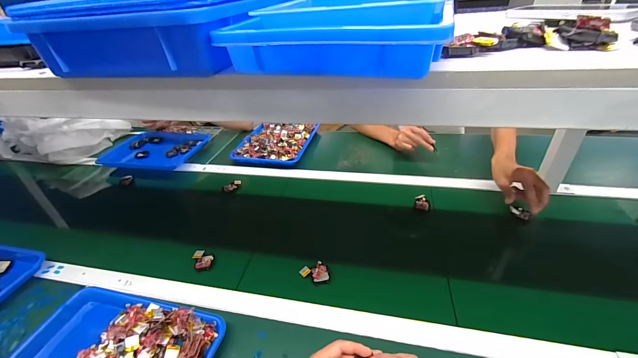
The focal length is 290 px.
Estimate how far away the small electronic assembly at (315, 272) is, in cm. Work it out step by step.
Endpoints: (299, 272), (329, 272)
Real size ≈ 6.3 cm
Size in the image = 329 - 299 = 30 px
Depth = focal length × real size / size in the image = 290 × 6.3 / 30 = 60.9 cm
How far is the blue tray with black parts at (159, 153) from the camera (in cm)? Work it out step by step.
Endpoints: (96, 163), (211, 136)
Real size ≈ 43.2 cm
Size in the image = √((211 - 96)² + (163 - 136)²) = 118 px
Depth = focal length × real size / size in the image = 290 × 43.2 / 118 = 106.2 cm
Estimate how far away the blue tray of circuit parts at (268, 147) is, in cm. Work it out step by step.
Endpoints: (229, 158), (318, 125)
Real size ≈ 35.1 cm
Size in the image = √((318 - 229)² + (158 - 125)²) = 95 px
Depth = focal length × real size / size in the image = 290 × 35.1 / 95 = 107.1 cm
